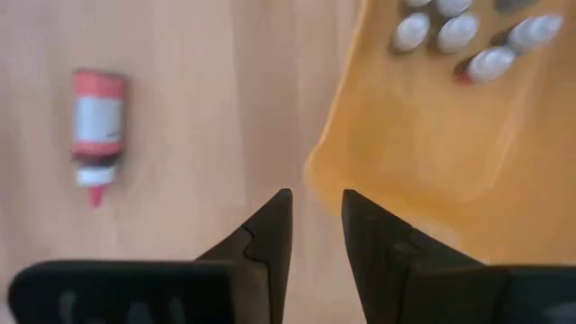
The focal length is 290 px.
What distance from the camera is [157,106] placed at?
0.256 metres

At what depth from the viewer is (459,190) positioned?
0.211m

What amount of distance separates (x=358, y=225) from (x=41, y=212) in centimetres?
34.7

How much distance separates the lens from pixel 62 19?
0.862 ft

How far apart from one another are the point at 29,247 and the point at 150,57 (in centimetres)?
24.8

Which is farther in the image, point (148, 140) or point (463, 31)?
point (148, 140)

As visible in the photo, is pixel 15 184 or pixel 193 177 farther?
pixel 15 184

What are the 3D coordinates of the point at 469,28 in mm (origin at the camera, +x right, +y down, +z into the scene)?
(113, -82, 179)

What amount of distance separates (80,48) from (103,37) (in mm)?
26

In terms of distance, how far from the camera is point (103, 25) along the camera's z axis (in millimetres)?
256

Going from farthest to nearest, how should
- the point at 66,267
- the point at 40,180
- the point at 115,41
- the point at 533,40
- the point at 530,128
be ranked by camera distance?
the point at 40,180, the point at 115,41, the point at 530,128, the point at 533,40, the point at 66,267

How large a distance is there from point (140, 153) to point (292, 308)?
0.639ft

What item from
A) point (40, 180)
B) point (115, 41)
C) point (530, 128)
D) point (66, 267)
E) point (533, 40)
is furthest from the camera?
point (40, 180)

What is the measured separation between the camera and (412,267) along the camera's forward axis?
58 mm

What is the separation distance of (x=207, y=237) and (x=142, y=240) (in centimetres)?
6.8

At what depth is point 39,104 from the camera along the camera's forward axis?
28.1 cm

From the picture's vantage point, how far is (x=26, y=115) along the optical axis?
28.6cm

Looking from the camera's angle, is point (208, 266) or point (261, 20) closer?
point (208, 266)

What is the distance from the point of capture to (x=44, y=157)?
28.8 cm

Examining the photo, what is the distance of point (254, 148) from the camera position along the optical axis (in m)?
0.243

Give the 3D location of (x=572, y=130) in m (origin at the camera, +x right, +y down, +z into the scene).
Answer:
(0.170, -0.018, 0.172)

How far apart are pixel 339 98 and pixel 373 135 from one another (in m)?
0.038

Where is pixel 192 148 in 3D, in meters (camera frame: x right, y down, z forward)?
(-0.082, -0.010, 0.255)
